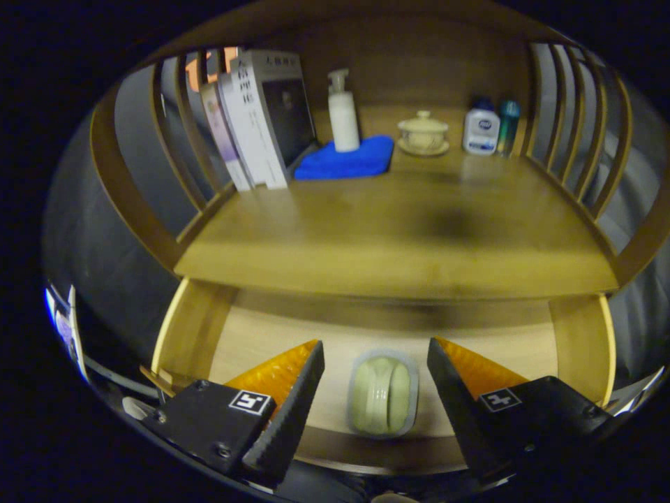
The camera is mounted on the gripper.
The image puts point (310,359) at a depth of 0.116 m.
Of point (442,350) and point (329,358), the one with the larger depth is point (329,358).
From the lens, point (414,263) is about 0.177 m away.
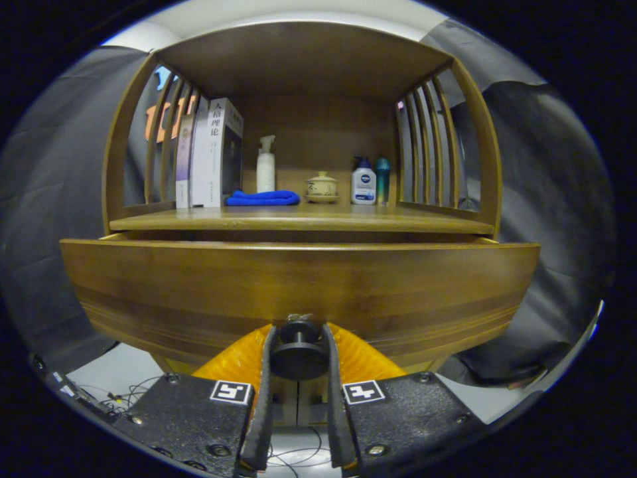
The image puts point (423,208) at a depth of 0.421 m.
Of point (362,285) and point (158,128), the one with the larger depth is point (158,128).
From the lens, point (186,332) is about 0.135 m away.
